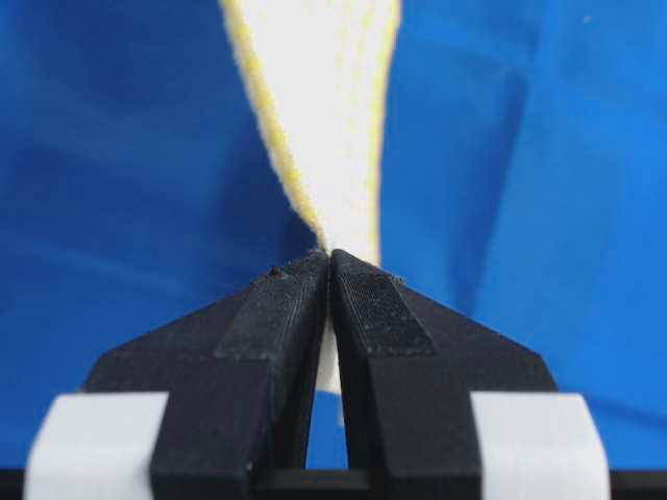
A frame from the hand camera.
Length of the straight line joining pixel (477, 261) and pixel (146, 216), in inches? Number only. 6.3
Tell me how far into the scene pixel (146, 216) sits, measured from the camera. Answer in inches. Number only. 12.2
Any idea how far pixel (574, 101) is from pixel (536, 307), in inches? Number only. 4.4
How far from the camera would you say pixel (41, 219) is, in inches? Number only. 11.9
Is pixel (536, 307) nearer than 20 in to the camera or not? yes
